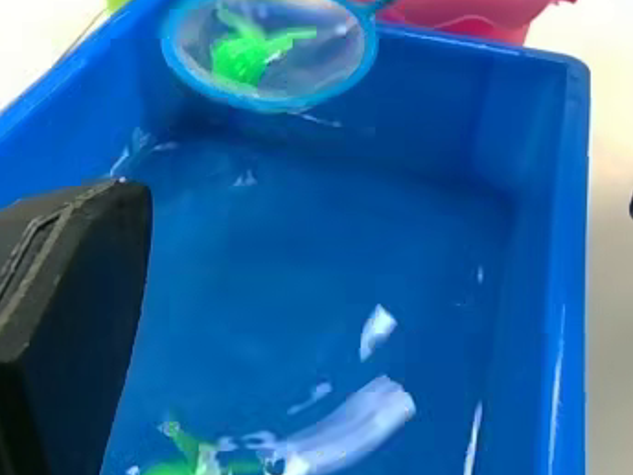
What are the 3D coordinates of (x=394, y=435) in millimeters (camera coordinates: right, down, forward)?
(24, 61, 222)

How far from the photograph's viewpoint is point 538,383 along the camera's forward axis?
0.545ft

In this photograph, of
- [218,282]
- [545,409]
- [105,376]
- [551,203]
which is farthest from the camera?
[218,282]

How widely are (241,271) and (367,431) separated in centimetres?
8.5

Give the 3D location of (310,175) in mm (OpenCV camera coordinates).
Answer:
(-3, -27, 323)

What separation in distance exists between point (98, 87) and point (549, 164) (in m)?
0.167

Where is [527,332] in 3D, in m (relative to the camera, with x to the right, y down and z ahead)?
(0.057, 0.026, 0.194)

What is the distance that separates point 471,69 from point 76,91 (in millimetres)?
151

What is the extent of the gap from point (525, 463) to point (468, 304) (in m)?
0.110

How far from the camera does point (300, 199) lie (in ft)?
1.020

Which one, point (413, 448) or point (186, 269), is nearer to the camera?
point (413, 448)

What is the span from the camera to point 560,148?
23.3 cm

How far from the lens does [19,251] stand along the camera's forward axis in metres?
0.068

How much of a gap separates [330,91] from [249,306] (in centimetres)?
8.5

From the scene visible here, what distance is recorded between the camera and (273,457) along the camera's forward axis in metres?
0.215

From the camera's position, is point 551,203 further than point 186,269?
No

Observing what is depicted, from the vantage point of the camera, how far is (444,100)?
29.9cm

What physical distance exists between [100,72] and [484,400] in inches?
7.12

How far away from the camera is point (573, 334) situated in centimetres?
17.1

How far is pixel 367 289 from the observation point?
0.887 feet

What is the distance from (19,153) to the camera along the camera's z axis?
238 millimetres

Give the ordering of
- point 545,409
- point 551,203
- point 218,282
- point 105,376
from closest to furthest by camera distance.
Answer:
point 105,376 < point 545,409 < point 551,203 < point 218,282

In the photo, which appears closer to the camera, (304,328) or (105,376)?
(105,376)
